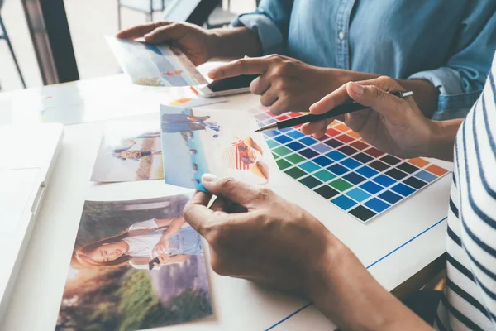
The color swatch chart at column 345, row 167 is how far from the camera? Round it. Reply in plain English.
It's 0.65 m away.

